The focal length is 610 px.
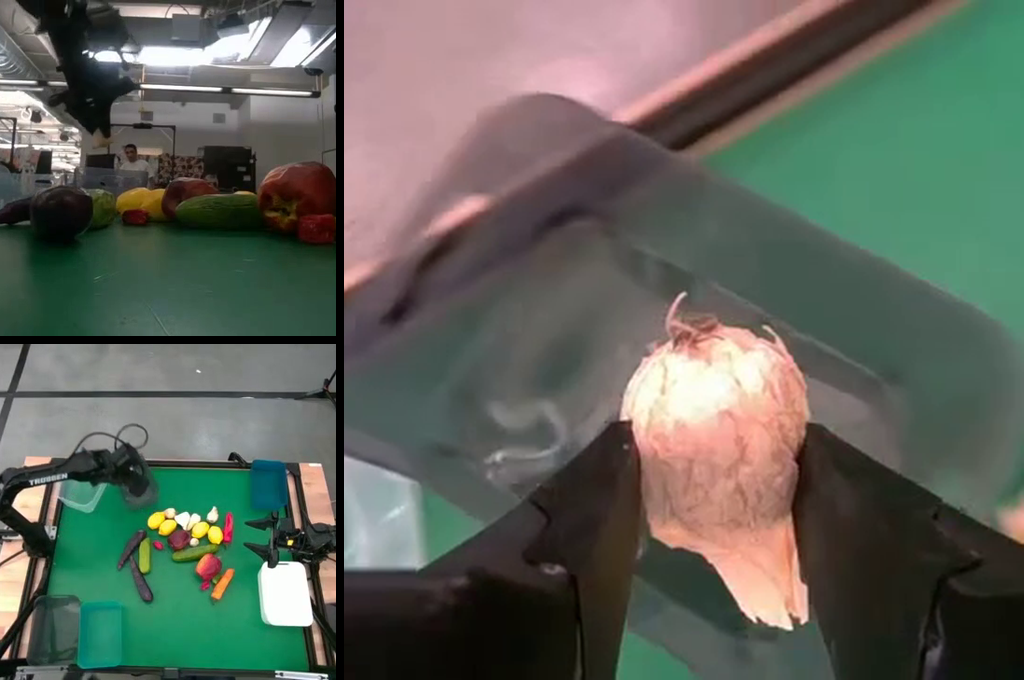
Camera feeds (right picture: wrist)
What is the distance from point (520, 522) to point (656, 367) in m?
0.043

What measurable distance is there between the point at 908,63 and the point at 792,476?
27.2 cm

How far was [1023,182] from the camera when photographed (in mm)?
283

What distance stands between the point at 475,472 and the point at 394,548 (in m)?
0.043

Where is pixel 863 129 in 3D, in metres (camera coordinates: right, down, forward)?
(0.085, -0.100, 0.294)

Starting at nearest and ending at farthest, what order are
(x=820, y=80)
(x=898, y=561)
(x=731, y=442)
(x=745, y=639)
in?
(x=898, y=561)
(x=731, y=442)
(x=745, y=639)
(x=820, y=80)

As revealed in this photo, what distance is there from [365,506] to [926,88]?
31.5 centimetres

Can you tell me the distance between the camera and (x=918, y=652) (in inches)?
2.52

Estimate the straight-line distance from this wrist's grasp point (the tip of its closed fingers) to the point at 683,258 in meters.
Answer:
0.182

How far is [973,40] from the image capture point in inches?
11.93

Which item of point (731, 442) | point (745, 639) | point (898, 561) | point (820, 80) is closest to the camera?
point (898, 561)

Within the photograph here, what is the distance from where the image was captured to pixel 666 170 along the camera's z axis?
0.293m

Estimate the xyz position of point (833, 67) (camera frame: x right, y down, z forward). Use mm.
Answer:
(73, -133, 300)

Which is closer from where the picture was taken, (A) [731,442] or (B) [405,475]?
(A) [731,442]

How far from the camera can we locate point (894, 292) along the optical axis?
0.273 m

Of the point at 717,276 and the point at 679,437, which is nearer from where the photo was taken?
the point at 679,437

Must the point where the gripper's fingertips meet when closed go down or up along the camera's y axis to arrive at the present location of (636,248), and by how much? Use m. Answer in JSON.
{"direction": "up", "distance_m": 0.062}

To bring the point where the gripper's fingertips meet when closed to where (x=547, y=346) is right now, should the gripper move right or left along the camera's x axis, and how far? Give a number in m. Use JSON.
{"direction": "left", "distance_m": 0.067}

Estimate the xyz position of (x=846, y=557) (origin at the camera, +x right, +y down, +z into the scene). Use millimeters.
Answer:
(21, 29, 82)

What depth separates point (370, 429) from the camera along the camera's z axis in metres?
0.260

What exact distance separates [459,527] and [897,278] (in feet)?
0.715

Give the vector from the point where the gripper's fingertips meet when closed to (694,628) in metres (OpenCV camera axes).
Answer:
(-0.002, 0.095, 0.134)

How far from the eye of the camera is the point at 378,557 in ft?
0.789

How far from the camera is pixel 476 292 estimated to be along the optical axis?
277 millimetres

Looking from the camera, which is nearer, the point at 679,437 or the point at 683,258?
the point at 679,437

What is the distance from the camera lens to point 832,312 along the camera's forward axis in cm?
27.2

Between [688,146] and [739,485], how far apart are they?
0.747 ft
